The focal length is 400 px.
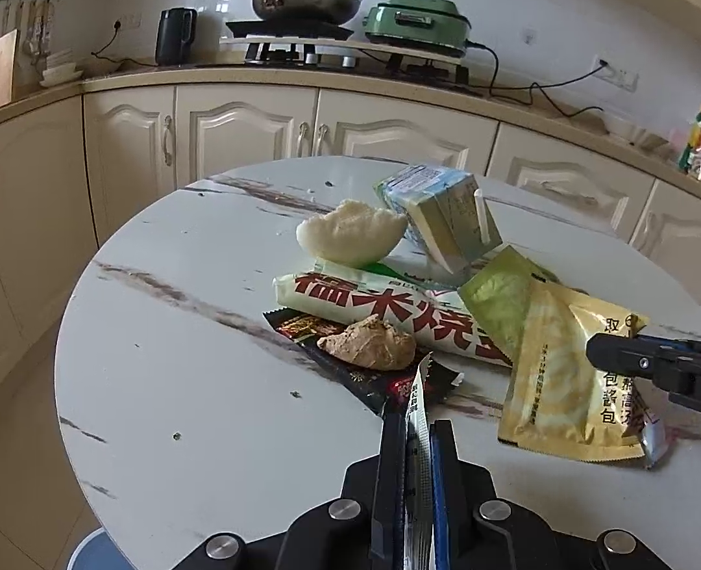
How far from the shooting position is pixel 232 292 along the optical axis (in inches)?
10.59

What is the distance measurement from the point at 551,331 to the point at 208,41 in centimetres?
170.1

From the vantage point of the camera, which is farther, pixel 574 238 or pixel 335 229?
pixel 574 238

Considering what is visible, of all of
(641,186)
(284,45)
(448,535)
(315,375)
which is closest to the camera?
(448,535)

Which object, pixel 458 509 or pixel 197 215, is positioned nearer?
pixel 458 509

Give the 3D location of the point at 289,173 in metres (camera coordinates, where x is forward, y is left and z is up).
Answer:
(0.476, 0.075, 0.131)

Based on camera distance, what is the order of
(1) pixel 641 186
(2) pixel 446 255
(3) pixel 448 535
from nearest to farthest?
(3) pixel 448 535 < (2) pixel 446 255 < (1) pixel 641 186

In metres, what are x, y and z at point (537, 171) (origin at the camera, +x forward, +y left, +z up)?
(0.867, -0.423, 0.274)

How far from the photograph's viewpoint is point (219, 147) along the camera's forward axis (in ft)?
3.374

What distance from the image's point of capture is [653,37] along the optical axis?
993mm

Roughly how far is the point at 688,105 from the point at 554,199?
93.3 cm

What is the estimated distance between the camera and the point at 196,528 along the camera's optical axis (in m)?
0.136

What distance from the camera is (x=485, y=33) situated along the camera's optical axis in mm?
1181

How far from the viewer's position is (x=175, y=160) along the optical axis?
107.7cm

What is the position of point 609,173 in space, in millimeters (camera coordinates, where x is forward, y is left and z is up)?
(817, -596, 283)

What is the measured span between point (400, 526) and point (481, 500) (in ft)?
0.064

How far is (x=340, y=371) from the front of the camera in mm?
211

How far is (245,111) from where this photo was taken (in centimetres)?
95.7

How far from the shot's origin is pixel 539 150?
0.841 meters

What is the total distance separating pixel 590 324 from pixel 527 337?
4.0 centimetres

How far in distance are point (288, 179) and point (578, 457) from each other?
1.305 ft

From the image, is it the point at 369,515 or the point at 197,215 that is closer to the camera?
the point at 369,515

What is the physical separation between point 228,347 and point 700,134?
4.223ft
